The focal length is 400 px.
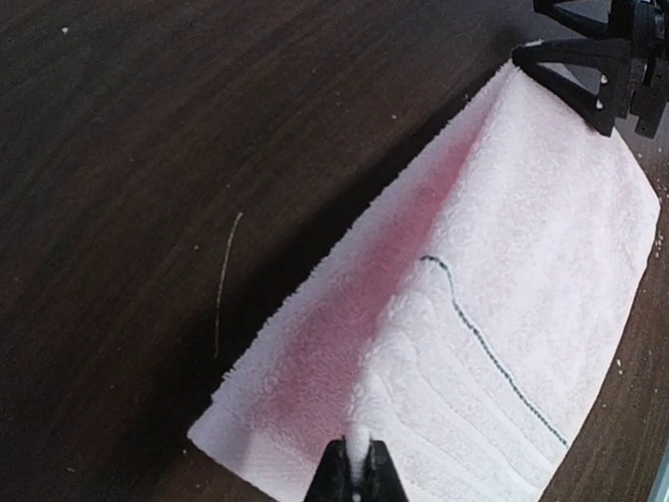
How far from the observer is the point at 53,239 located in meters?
0.12

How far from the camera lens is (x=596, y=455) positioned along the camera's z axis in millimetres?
190

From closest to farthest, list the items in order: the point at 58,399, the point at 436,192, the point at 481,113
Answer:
the point at 58,399
the point at 436,192
the point at 481,113

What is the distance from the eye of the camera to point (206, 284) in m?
0.14

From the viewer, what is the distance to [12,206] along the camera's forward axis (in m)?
0.12

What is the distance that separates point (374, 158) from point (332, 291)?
6.5 cm

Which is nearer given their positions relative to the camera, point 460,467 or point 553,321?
point 460,467

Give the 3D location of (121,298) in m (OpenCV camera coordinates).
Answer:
(-0.076, 0.017, 0.128)

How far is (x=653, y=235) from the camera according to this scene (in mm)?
219

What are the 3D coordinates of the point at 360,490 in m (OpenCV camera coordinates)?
(0.005, 0.051, 0.074)

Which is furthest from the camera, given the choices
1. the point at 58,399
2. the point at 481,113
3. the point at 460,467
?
the point at 481,113

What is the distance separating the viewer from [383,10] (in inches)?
7.85

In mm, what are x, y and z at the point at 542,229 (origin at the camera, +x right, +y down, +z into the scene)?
(107, -11, 185)

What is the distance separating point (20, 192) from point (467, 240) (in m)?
0.18

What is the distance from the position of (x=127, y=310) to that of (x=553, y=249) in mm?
198

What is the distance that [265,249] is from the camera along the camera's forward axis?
15.0 centimetres

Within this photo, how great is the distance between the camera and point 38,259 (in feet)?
0.39

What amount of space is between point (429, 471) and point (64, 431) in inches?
5.48

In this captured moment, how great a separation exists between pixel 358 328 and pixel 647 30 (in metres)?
0.23

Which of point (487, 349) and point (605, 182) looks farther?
point (605, 182)

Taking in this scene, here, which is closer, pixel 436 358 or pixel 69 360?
pixel 69 360

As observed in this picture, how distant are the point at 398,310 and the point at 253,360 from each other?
5.6 centimetres

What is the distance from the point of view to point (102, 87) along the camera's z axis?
0.14 metres
